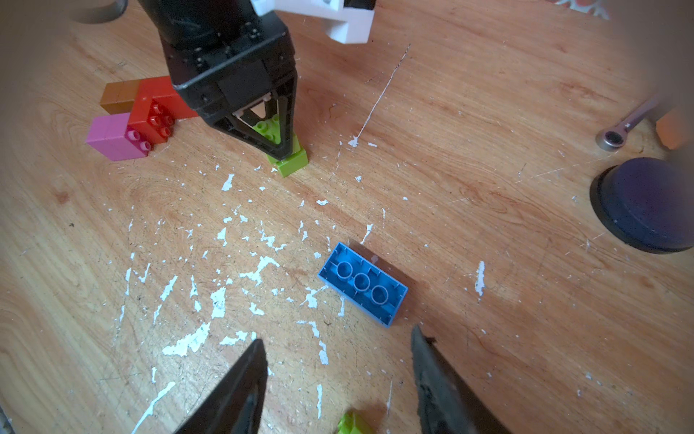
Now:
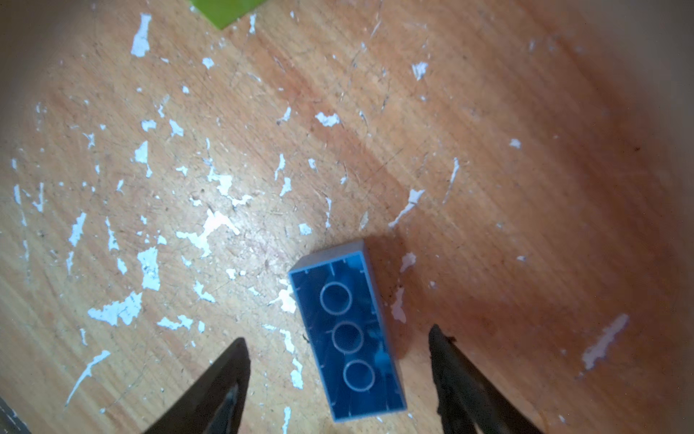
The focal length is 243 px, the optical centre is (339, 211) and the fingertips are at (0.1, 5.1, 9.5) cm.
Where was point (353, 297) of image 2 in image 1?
[353, 267]
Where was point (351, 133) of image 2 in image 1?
[334, 206]
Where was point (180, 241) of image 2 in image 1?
[242, 279]
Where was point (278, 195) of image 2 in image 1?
[301, 240]
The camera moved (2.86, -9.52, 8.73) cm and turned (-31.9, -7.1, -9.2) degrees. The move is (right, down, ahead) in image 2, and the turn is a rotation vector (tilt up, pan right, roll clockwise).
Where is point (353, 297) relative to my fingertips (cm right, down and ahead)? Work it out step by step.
Match in image 1: (353, 267)
Lens distortion: small
Without the rotation = (353, 267) rotated by (31.9, 7.1, 9.2) degrees = (387, 132)
Shift in y = 132 - 297 = -165 px
Pixels from centre = 132 - 211 = -79 px
Depth = (focal length * move down - pixels from centre * move ahead) / shift = (243 * (-9.52) - (-79) * 8.73) / (-165) = (-2313.36 - (-689.67)) / (-165) = -1623.69 / (-165) = 9.8 cm
Right of the camera ~ 0.6 cm
Down from the camera ~ 3.2 cm
From the fingertips = (right, down, depth) - fingertips = (0.6, 3.2, 9.8) - (0.1, 5.1, 9.5) = (0.5, -1.9, 0.3) cm
Between the fingers? maybe
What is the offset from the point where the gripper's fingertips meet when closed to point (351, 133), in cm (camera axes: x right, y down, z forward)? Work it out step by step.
Match in image 1: (334, 206)
Lens distortion: small
Without the rotation = (334, 206) rotated by (31.9, 7.1, 9.2) degrees = (381, 55)
Shift in y = 55 - 133 = -78 px
Pixels from centre = 55 - 211 = -156 px
Depth = (focal length * move down - pixels from centre * move ahead) / shift = (243 * (-9.52) - (-156) * 8.73) / (-78) = (-2313.36 - (-1361.88)) / (-78) = -951.48 / (-78) = 12.2 cm
Right of the camera ~ 0.6 cm
Down from the camera ~ -3.6 cm
From the fingertips = (right, down, depth) - fingertips = (0.6, -3.6, 12.2) - (0.1, 5.1, 9.5) = (0.5, -8.7, 2.7) cm
Between the fingers? no
